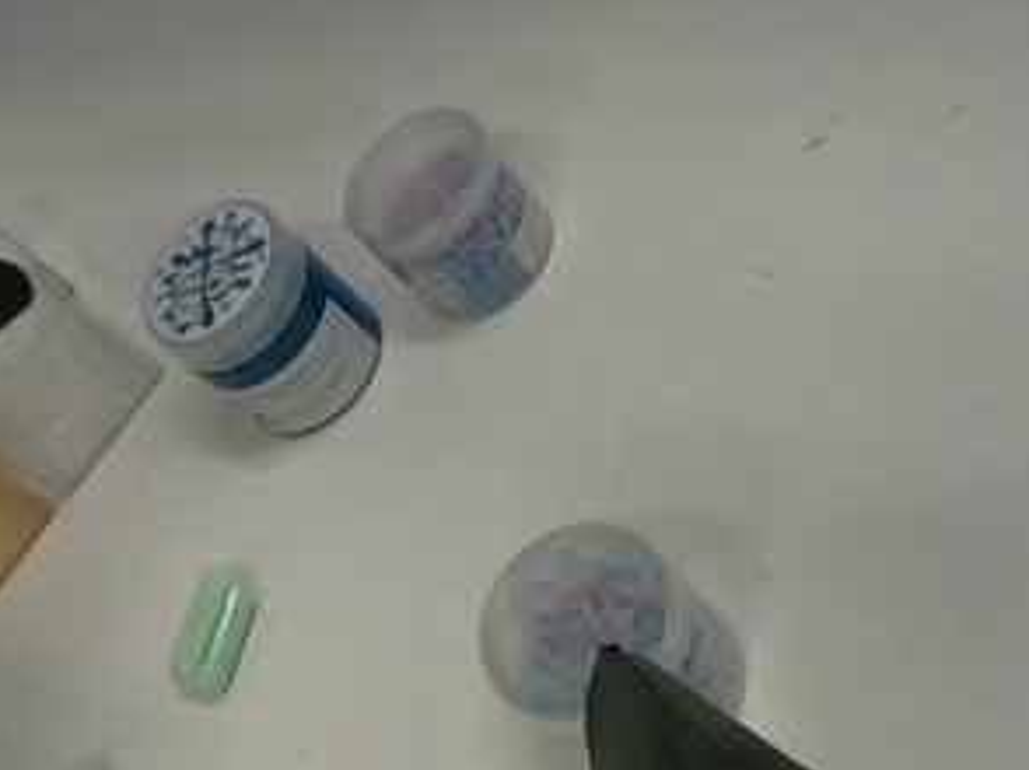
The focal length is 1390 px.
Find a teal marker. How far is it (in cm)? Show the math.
Pixel: (222, 617)
Edge pixels: (191, 699), (236, 567)
Apparent size = sqrt((236 - 191)^2 + (699 - 567)^2) = 139 px
Physical size: about 5.1 cm
Depth = focal length * physical size / apparent size = 1390 * 5.1 / 139 = 51.0 cm
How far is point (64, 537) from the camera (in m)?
0.602
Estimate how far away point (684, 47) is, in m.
0.514
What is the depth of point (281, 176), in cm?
62.5
